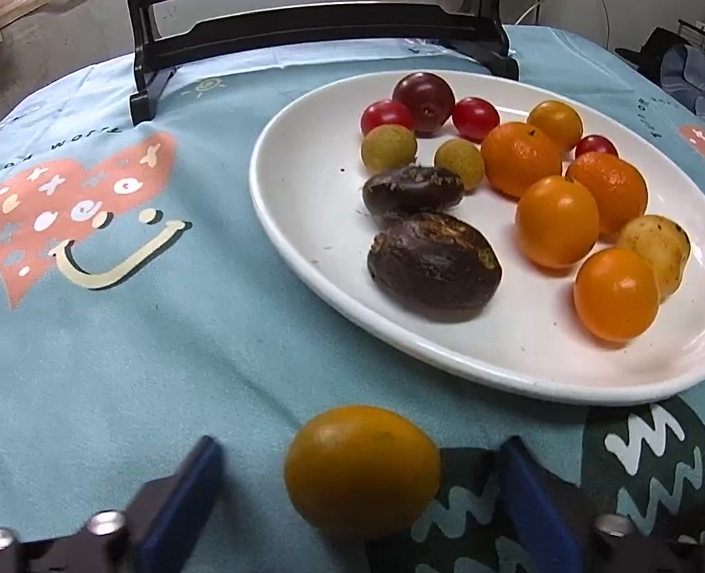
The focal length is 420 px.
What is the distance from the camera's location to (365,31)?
1.173 feet

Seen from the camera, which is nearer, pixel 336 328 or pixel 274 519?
pixel 274 519

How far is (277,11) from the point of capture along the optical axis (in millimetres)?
330

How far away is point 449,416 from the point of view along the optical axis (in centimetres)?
12.9

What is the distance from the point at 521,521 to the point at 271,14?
42.1 centimetres

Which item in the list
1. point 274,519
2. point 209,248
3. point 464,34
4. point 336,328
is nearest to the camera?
point 274,519

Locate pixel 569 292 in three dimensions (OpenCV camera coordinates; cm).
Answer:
(9.3, 0.1, 16.1)

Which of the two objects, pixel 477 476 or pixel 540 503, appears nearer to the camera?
pixel 540 503

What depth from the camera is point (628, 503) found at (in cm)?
10.5

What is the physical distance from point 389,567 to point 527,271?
129 millimetres

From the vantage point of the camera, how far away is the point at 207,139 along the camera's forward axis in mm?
249

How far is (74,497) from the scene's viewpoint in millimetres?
104

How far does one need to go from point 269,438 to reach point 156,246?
0.379 ft

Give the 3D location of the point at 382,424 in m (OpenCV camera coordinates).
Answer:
(0.007, 0.034, 0.098)

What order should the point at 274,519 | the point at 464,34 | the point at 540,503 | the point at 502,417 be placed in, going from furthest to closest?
the point at 464,34
the point at 502,417
the point at 274,519
the point at 540,503

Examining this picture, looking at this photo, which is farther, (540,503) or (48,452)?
(48,452)

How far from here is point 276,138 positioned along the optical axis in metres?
0.193

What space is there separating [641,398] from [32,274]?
266 mm

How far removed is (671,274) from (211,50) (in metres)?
0.397

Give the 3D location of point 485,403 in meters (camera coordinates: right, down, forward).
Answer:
(0.045, 0.039, 0.131)

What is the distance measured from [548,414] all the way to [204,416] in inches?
4.67

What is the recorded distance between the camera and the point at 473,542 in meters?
0.104

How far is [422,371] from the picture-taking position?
14.0 cm
